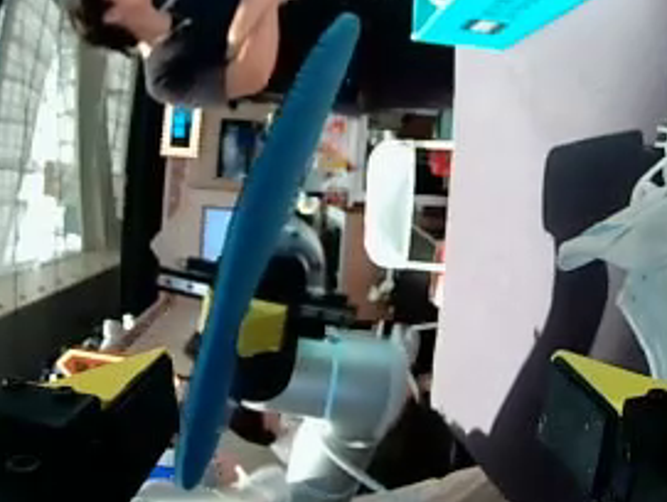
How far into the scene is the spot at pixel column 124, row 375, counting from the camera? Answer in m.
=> Approximately 0.102 m.
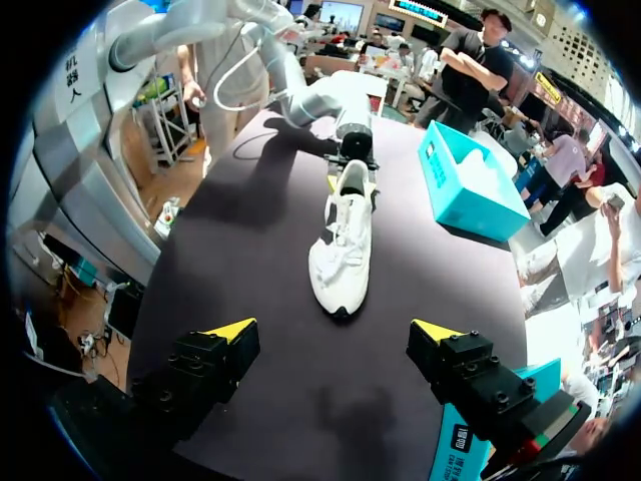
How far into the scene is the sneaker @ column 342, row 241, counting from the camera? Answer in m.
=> Approximately 0.354 m.
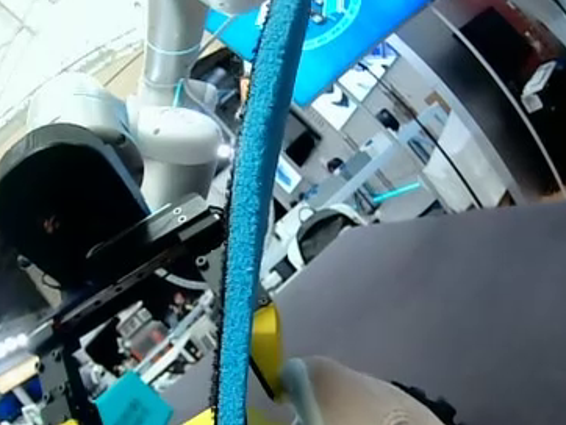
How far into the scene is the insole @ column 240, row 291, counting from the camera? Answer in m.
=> Approximately 0.060 m.
